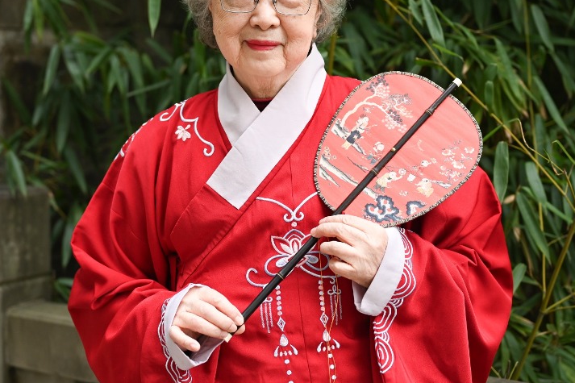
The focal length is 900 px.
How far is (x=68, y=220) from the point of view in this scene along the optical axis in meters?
2.41

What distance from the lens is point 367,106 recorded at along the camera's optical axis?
1.50 meters

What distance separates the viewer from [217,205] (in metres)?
1.45

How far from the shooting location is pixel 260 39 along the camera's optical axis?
145 cm

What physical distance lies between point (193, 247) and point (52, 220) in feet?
3.90

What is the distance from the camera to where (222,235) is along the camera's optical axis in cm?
146

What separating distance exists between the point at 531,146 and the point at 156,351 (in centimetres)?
104

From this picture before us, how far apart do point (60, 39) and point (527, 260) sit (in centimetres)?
132

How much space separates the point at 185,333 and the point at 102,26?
1.52 meters

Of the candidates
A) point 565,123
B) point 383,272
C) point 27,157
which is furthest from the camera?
point 27,157

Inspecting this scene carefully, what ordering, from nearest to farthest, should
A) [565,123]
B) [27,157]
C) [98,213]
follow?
1. [98,213]
2. [565,123]
3. [27,157]

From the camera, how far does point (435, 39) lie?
1.89m

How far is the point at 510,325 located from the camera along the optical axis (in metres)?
2.07

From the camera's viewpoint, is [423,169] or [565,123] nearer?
[423,169]

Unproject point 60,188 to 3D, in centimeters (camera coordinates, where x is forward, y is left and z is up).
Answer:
(253, 64, 1)

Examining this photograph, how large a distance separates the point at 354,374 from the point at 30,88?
143 cm

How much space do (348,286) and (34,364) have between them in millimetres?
1077

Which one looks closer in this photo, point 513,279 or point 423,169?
point 423,169

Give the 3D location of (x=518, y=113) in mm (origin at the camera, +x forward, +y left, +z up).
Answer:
(2031, -512, 174)

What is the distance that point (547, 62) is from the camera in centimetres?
225

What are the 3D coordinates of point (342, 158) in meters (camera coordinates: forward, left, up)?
(1.44, -0.09, 0.05)

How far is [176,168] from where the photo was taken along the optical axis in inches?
59.9

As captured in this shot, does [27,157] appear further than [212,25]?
Yes
